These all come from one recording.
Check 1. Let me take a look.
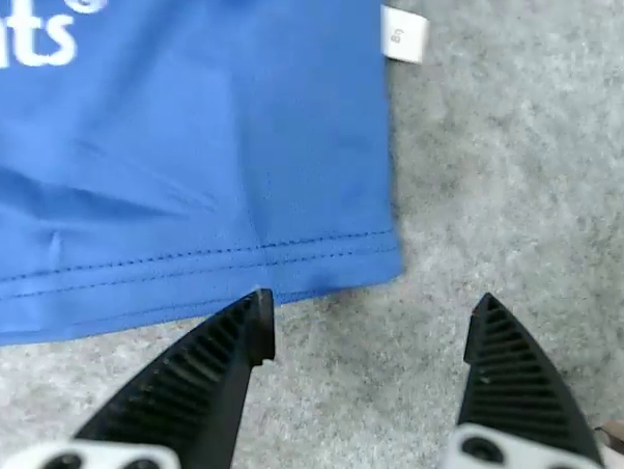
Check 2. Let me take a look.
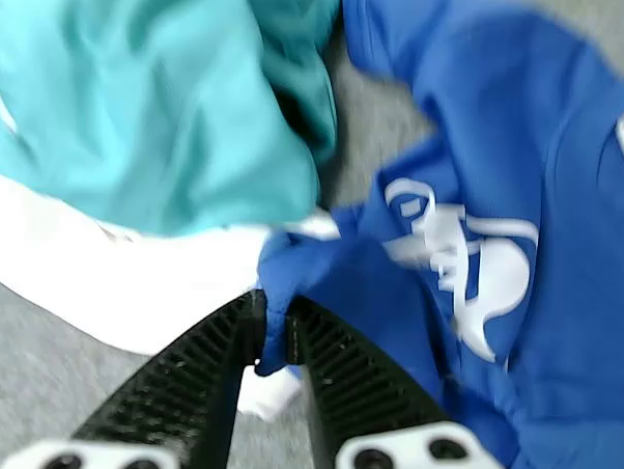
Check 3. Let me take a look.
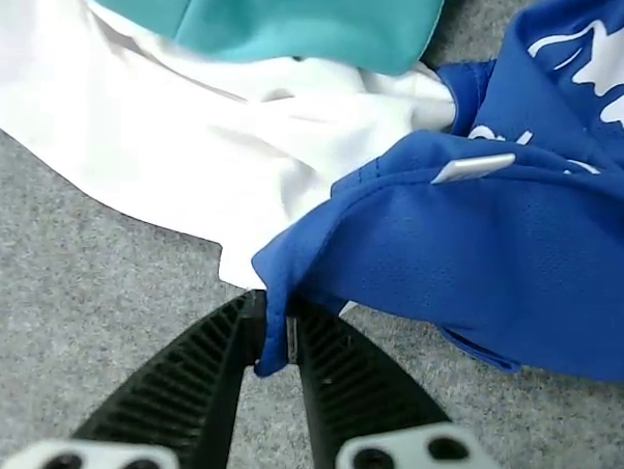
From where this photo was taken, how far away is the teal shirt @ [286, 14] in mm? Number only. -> 139
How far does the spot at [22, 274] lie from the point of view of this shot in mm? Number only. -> 197
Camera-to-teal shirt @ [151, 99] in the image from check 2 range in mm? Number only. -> 185
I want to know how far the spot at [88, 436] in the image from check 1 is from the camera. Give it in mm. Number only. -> 78
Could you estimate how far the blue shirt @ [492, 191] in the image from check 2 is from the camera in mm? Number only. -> 198
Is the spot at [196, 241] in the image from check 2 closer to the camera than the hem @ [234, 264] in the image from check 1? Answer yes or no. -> No
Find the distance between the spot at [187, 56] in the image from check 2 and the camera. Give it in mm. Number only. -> 185
